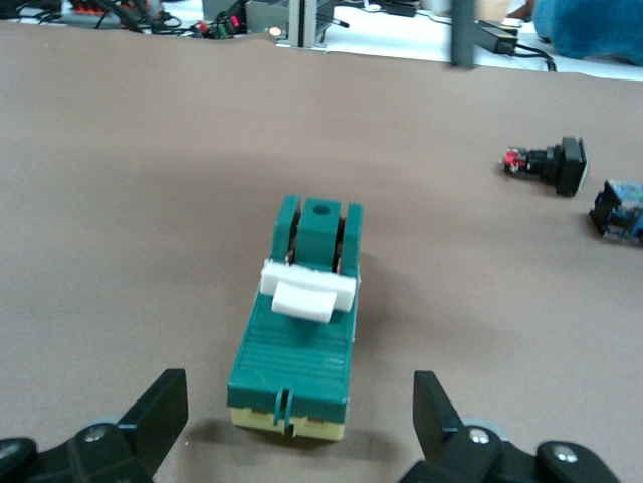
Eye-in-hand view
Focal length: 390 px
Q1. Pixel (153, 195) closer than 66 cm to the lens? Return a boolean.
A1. true

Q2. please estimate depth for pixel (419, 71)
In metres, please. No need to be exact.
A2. 0.58

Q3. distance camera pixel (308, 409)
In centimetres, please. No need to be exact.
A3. 14

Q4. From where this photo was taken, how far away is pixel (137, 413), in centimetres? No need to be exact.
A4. 12

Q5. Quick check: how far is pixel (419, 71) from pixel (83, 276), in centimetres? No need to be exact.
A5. 54

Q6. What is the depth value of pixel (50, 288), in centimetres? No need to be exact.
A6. 20

